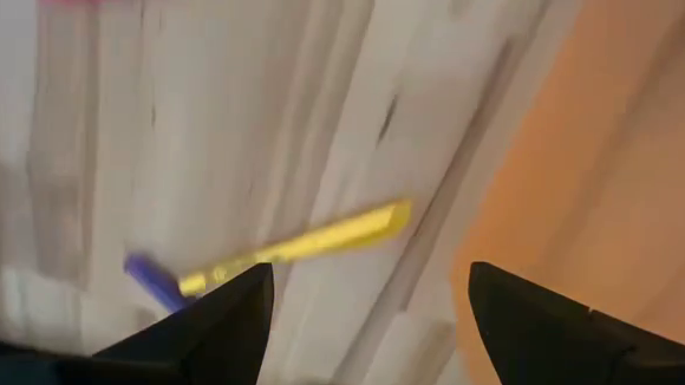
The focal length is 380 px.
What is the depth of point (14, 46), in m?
0.168
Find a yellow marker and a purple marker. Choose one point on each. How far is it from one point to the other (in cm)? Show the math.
Yellow marker: pixel (302, 246), depth ≈ 20.5 cm
Purple marker: pixel (149, 274), depth ≈ 21.5 cm
Gap across the image ≈ 9.0 cm
Depth gap = 21.5 - 20.5 = 1.0 cm
Total distance = √(gap across the image² + depth gap²) = √(9.0² + 1.0²) = 9.1 cm
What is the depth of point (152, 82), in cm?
17.4
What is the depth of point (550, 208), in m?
0.198
